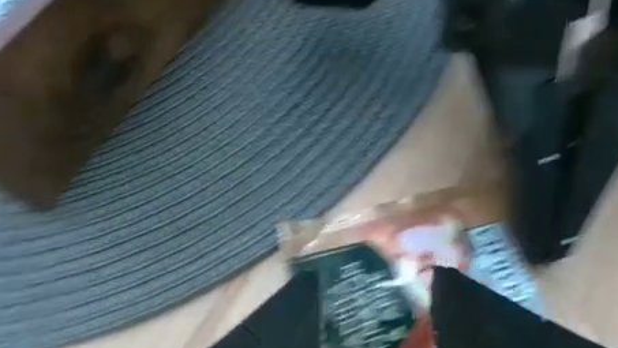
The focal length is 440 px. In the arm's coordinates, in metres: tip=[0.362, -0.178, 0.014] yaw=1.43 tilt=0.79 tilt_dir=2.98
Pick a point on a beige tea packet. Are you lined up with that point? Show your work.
Beige tea packet: pixel (371, 251)
Where the gripper would land if lowered vertically: (364, 299)
Gap right in the picture ~ 0.003 m
Gap up in the picture ~ 0.016 m
Picture right, in the arm's axes = (cos(yaw), sin(yaw)) = (cos(1.43), sin(1.43)) = (0.140, 0.990)
Picture up, in the arm's axes = (-sin(yaw), cos(yaw)) = (-0.990, 0.140)
Move = gap right * picture right + gap up * picture up = 0.003 * (0.140, 0.990) + 0.016 * (-0.990, 0.140) = (-0.015, 0.005) m
Goal = tip + move = (0.362, -0.178) + (-0.015, 0.005) = (0.347, -0.173) m
Distance to move = sqrt((-0.015)**2 + 0.005**2) = 0.016 m
Lined up (within 0.02 m)? 0.016 < 0.02, so yes
